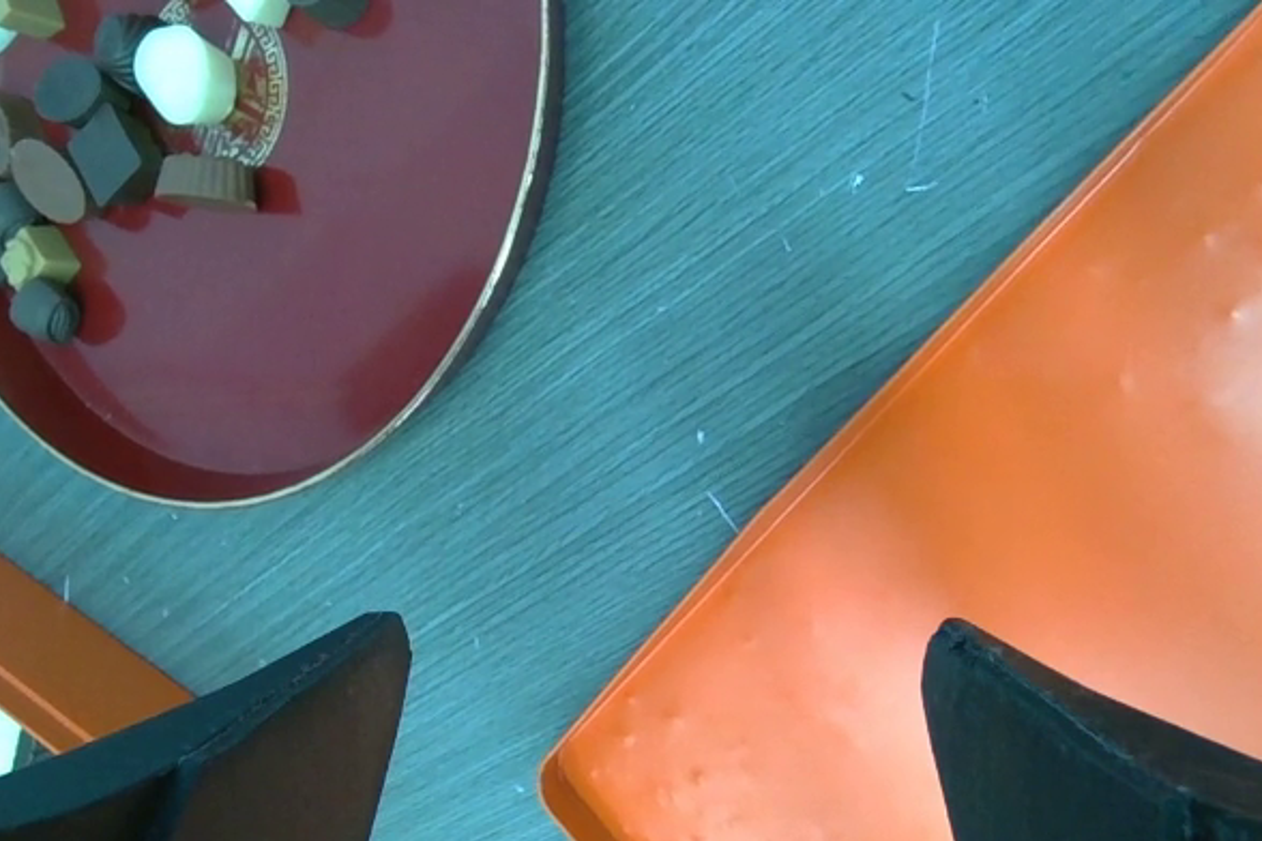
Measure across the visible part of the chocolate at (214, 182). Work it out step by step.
Actual size: about 3.1 cm
Edges: (160, 177), (254, 187)
Size in pixels = sqrt((254 - 160)^2 + (187 - 177)^2) = 95 px
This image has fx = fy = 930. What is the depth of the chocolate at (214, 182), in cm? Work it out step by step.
Depth = focal length * actual size / size in pixels = 930 * 3.1 / 95 = 30.3 cm
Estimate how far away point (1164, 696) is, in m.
0.255
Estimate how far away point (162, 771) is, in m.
0.083
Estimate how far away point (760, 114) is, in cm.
26.9
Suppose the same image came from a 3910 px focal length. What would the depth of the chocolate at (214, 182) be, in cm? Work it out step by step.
Depth = focal length * actual size / size in pixels = 3910 * 3.1 / 95 = 127.6 cm
